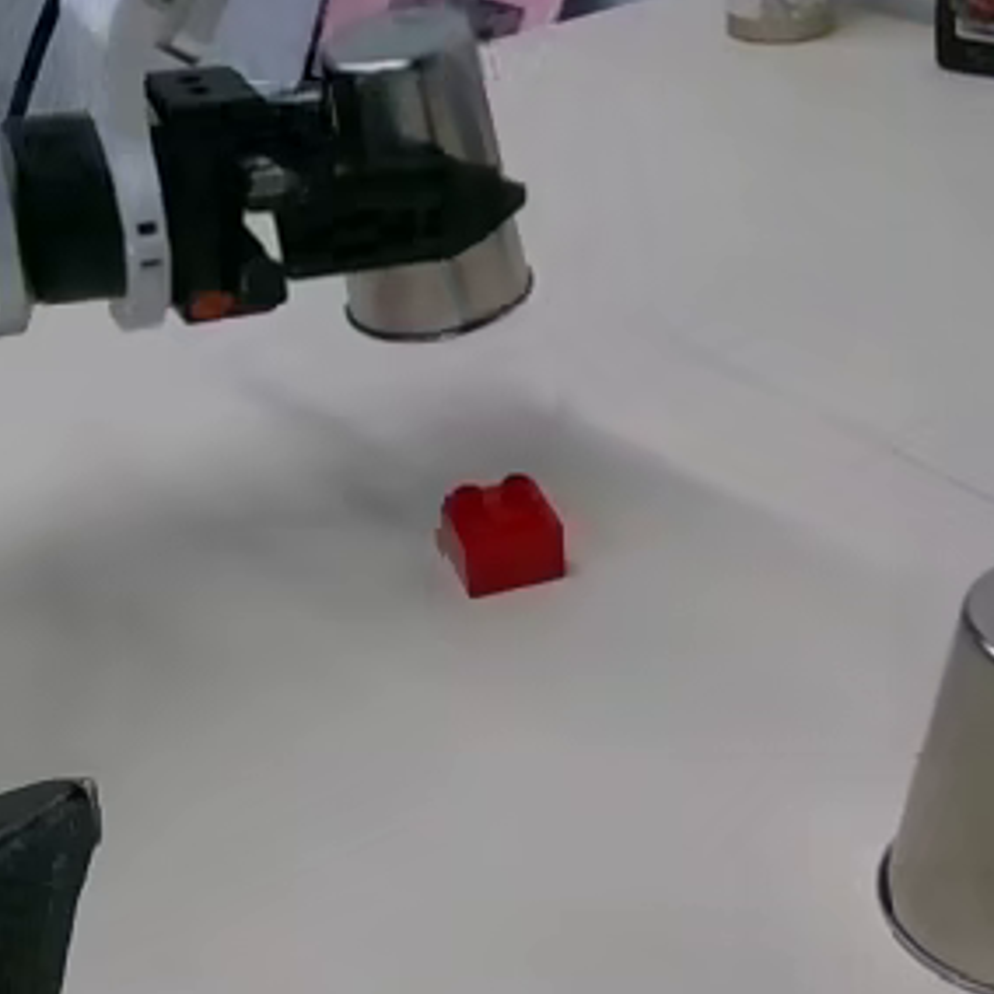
1. how wide the red block is? Report lengths in inches. Use a full sentence.
For the red block, the width is 1.5 inches.
2. Along the viewing direction, how far away is the red block? Report lengths in inches. Use a full sentence.
In this image, the depth of the red block is roughly 16.0 inches.
